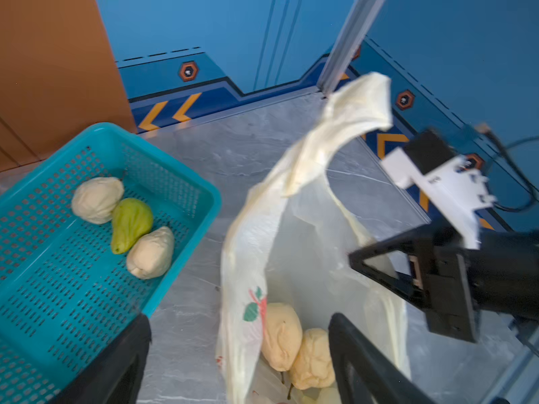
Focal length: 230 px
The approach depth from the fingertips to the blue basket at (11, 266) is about 20.2 centimetres.
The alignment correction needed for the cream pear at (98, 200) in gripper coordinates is 23.3 centimetres left and 8.2 centimetres down.
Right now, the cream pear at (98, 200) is 36.4 centimetres from the gripper tips.
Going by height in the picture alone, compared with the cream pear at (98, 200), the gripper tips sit lower.
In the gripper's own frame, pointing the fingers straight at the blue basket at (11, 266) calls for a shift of 35.0 centimetres left and 15.5 centimetres down.
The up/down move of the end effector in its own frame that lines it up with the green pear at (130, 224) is 11.3 centimetres down.
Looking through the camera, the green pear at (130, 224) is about 36.7 centimetres away.
